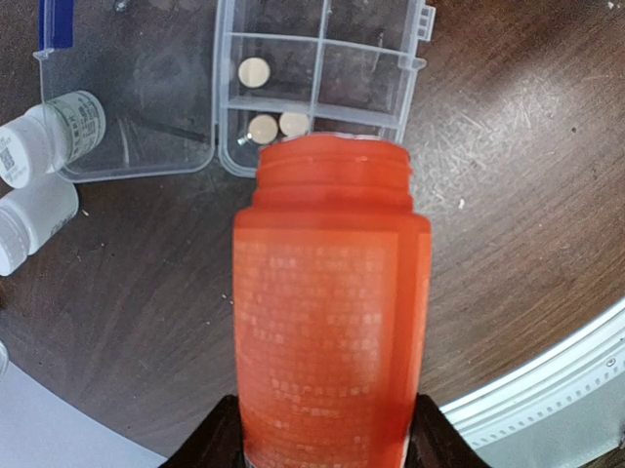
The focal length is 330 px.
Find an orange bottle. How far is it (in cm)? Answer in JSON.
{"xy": [333, 248], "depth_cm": 6.3}
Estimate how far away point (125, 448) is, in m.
0.37
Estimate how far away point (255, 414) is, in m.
0.07
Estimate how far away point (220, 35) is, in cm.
9.5
